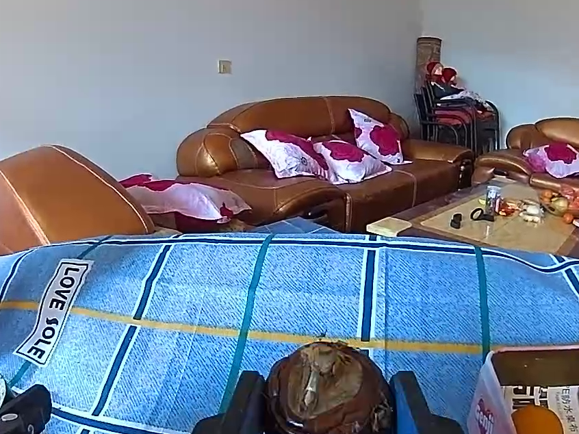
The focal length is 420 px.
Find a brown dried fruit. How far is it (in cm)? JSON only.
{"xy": [328, 405], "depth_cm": 10.2}
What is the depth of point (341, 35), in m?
3.074
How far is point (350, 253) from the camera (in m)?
0.298
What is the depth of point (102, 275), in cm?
29.4
